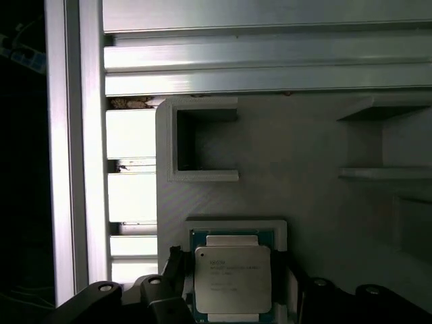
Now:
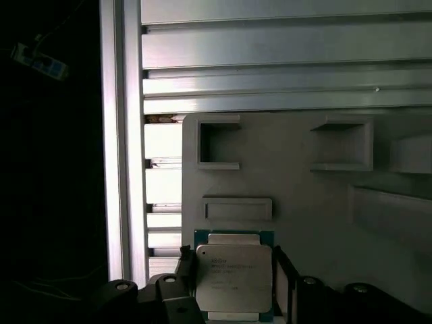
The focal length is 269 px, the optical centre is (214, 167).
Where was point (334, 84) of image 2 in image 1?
[371, 55]
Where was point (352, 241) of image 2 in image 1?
[397, 275]
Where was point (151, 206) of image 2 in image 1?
[118, 224]
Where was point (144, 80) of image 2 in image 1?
[105, 49]
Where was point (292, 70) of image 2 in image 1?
[313, 35]
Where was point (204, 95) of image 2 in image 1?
[191, 70]
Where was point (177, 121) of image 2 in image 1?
[153, 106]
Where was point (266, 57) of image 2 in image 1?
[276, 16]
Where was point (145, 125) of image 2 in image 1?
[107, 113]
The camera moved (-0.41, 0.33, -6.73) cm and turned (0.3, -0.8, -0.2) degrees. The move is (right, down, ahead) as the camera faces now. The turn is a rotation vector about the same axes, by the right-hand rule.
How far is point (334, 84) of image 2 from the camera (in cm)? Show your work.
Same point in image 1: (371, 55)
Lens distortion: small
Corrected for the turn = (371, 55) rotated by (-0.3, 0.8, 0.2) degrees = (376, 56)
Shift in x = 376 - 334 = 42 px
Pixels from centre = 376 - 214 = 162 px
Depth = (focal length * move right - pixels from centre * move ahead) / shift = (269 * (-0.41) - 162 * (-6.73)) / 42 = (-110.29 - (-1090.26)) / 42 = 979.97 / 42 = 23.3 cm
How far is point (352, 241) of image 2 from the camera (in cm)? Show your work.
Same point in image 1: (397, 275)
Lens distortion: small
Corrected for the turn = (397, 275) rotated by (-0.3, 0.8, 0.2) degrees = (403, 278)
Shift in x = 403 - 352 = 51 px
Pixels from centre = 403 - 214 = 189 px
Depth = (focal length * move right - pixels from centre * move ahead) / shift = (269 * (-0.41) - 189 * (-6.73)) / 51 = (-110.29 - (-1271.97)) / 51 = 1161.68 / 51 = 22.8 cm
